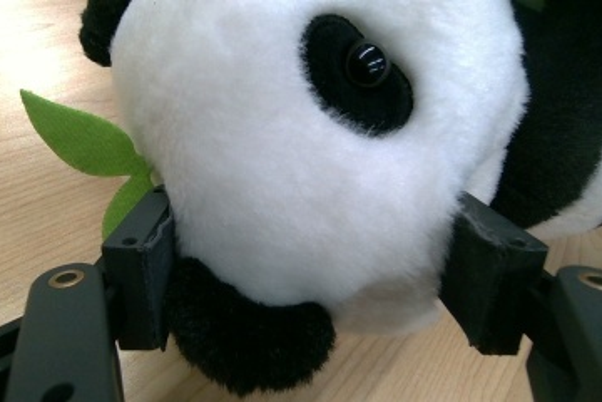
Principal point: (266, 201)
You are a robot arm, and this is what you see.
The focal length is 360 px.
Input: Output the position of the green leaf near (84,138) relative to the camera: x, y, z in centimeters, axes x right, y down, z forward.
Output: (-4.9, -1.7, 9.7)
Input: Could you estimate the x, y, z coordinates of the glossy bead eye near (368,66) relative to the camera? I'd like them in centimeters, and the axes are x right, y down, z forward.
Output: (2.5, -3.2, 8.7)
Input: What is the 3D position of the black ear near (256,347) relative to the camera, given as x, y, z in centimeters with axes x right, y down, z forward?
Output: (-0.2, 3.5, 8.6)
Input: Give the plush panda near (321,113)'s coordinates in the camera frame, in centimeters, with axes x right, y down, z forward.
Output: (1.3, -2.0, 8.4)
